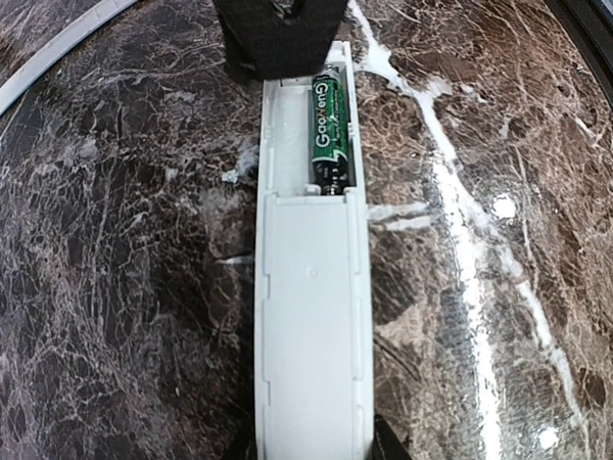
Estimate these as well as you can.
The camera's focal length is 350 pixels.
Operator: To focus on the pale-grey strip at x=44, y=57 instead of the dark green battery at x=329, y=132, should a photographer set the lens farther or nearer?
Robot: farther
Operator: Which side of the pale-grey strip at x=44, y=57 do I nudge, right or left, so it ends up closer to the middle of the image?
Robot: left
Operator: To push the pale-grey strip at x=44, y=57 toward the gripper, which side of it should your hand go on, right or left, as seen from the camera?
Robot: left
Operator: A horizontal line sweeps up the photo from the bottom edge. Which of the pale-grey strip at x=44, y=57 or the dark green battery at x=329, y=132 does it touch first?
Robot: the dark green battery
